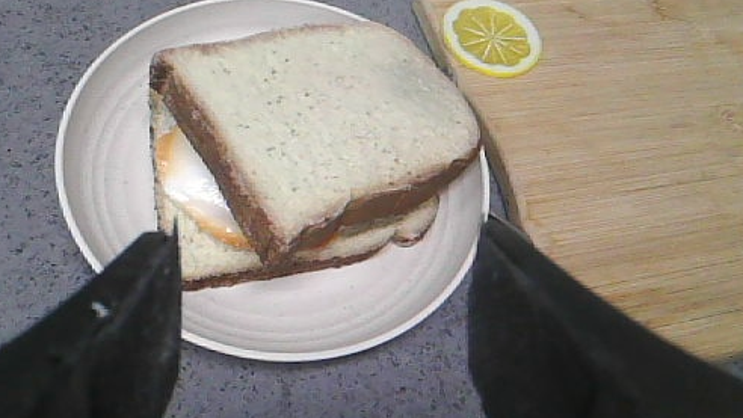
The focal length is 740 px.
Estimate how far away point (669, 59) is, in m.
0.441
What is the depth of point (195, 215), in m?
0.318
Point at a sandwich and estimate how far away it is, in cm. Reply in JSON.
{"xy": [310, 144], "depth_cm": 31.1}
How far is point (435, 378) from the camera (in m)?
0.315
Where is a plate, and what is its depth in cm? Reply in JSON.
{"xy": [329, 313], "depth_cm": 32.1}
